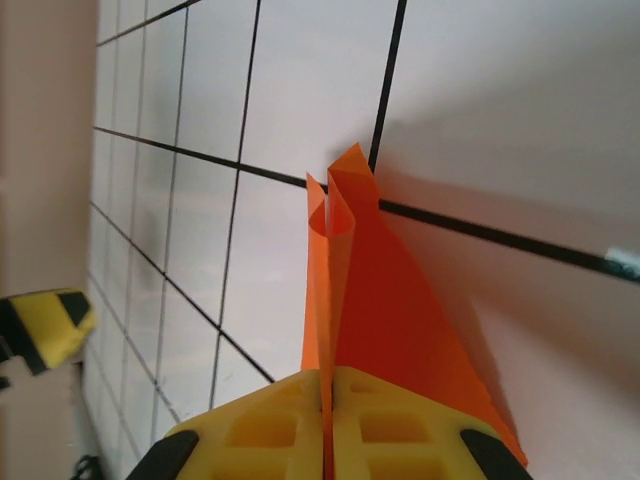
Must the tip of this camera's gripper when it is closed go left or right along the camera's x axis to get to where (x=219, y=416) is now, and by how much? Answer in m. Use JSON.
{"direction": "left", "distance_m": 0.020}

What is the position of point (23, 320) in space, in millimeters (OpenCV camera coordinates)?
(-213, 55, 281)

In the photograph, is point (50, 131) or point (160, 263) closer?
point (160, 263)

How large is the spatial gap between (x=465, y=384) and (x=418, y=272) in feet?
0.12

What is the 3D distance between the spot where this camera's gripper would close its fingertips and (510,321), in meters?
0.05

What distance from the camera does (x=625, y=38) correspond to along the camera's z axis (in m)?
0.09

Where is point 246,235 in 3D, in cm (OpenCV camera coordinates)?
(-4.0, -0.5, 21.6)

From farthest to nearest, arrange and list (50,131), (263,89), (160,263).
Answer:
(50,131)
(160,263)
(263,89)

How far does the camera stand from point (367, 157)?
0.15 metres

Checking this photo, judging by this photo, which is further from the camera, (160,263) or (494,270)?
(160,263)

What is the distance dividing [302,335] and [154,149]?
235 millimetres

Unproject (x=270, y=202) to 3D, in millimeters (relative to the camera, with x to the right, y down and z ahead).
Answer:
(-24, -21, 197)

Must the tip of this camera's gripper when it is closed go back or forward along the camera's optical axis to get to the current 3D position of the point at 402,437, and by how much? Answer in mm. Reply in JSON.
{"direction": "back", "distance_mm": 22}

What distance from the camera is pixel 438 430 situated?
0.06 m

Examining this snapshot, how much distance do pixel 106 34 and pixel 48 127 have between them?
7.75 inches

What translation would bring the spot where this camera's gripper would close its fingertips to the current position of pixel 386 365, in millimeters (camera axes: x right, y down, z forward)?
(20, 6, 39)

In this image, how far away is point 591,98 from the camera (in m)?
0.09

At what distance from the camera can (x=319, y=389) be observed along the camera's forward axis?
7.7cm

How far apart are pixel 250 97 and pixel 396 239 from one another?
12.4 cm

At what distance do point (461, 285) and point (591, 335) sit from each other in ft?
0.11

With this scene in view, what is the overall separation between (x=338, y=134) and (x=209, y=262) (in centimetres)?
13.4

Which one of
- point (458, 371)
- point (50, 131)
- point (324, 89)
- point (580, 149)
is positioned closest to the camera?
point (580, 149)

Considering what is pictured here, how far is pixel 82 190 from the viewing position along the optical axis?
2.004ft

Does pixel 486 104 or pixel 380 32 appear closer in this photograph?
pixel 486 104

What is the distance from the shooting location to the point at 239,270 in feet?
0.73

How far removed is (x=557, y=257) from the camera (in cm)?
9.8

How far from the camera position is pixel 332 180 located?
0.478 feet
